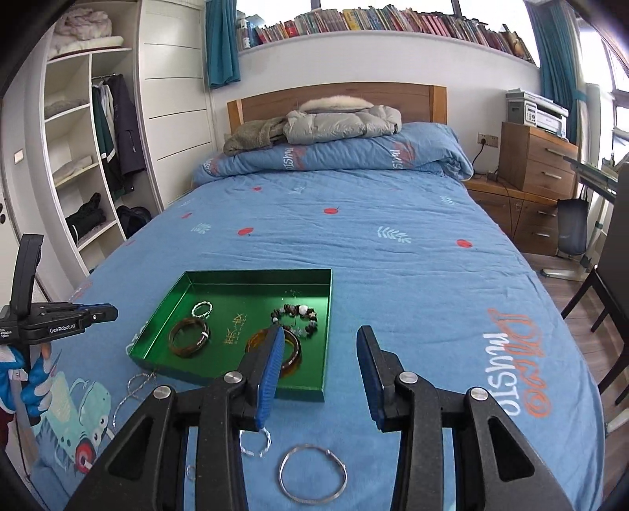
the spot at pixel (493, 353) distance to camera:
10.5 inches.
spatial distance the spot at pixel (493, 353) to the spot at pixel (330, 197):
27.0 inches.
excess range of the spot at pixel (473, 235) relative to the spot at pixel (322, 469):
14.4 inches.
